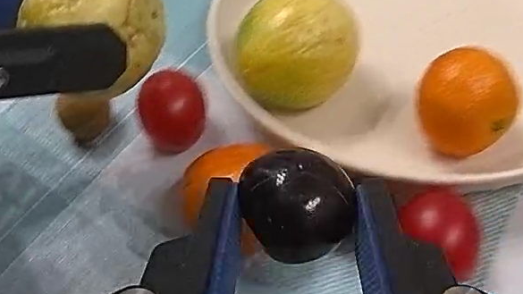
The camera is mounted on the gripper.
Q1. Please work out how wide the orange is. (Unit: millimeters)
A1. roughly 39 mm

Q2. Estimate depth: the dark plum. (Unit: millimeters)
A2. roughly 113 mm

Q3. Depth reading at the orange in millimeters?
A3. roughly 183 mm

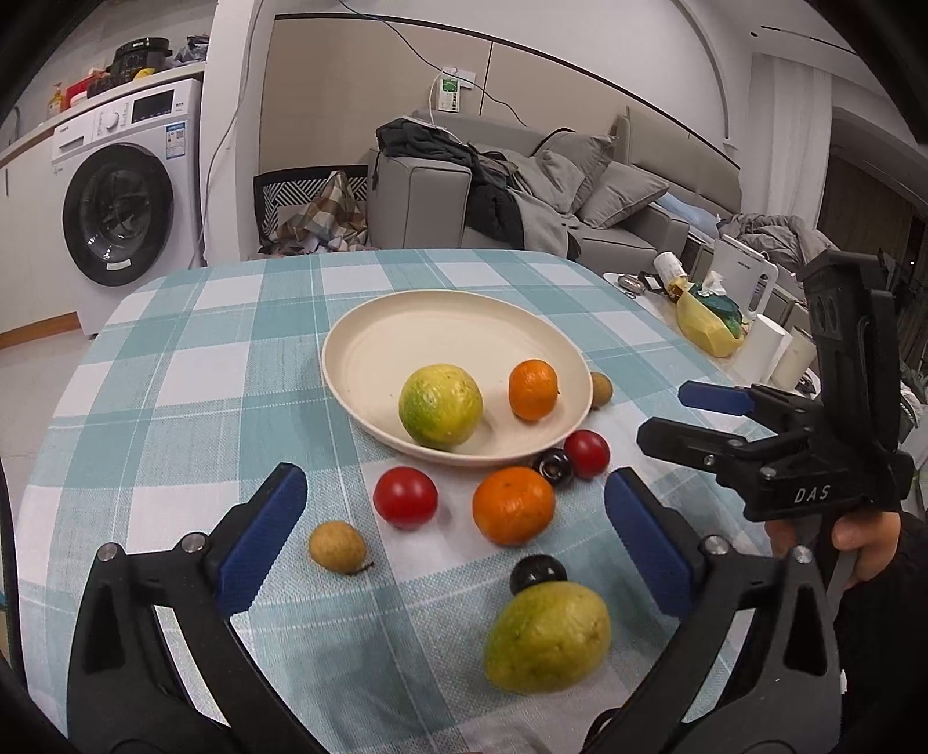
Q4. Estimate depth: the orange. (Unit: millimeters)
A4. roughly 220 mm

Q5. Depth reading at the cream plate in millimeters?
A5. roughly 311 mm

